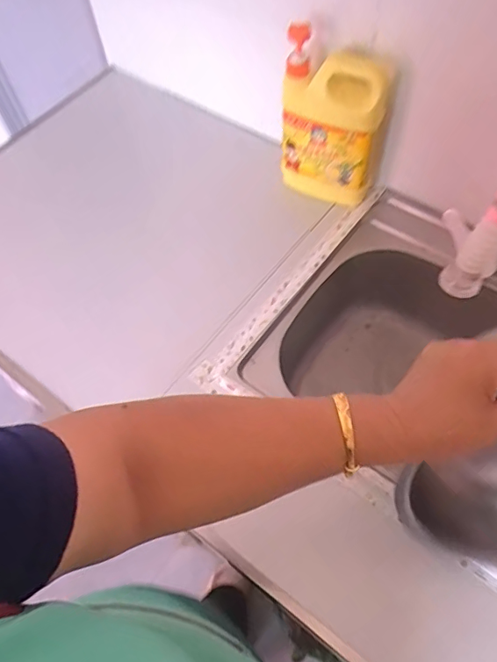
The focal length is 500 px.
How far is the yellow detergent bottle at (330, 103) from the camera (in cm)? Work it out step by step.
Opposite edges: (291, 23), (356, 205)
Real size ≈ 29.0 cm
Size in the image = √((356 − 291)² + (205 − 23)²) = 193 px
Distance from the camera = focal length × real size ÷ size in the image = 500 × 29.0 ÷ 193 = 75.1 cm
